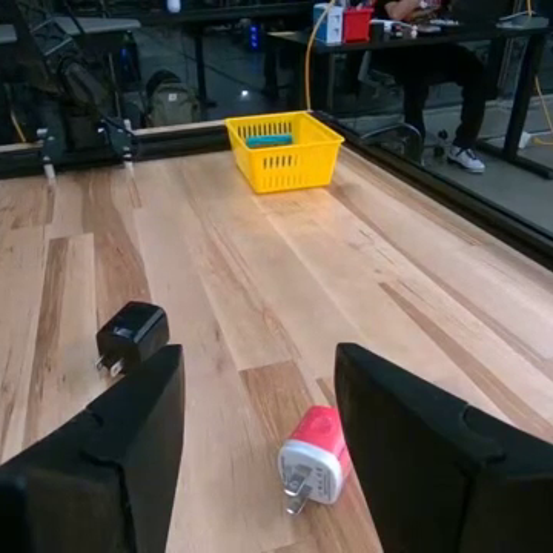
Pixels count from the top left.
Operator: Split the photo with one vertical cut so the red-and-white plug near (312, 460) and the black plug near (131, 337) land in different parts: is the black plug near (131, 337) in the left or right part?
Robot: Left
Operator: Which is horizontally closer to the left edge of the image, the red-and-white plug near (312, 460) or the black plug near (131, 337)?
Robot: The black plug
